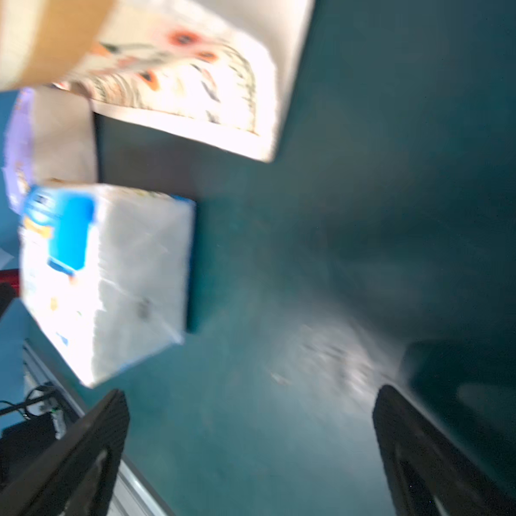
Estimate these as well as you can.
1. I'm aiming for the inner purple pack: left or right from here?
Left.
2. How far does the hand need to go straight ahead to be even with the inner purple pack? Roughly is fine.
207 mm.
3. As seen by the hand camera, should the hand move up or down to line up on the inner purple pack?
Up.
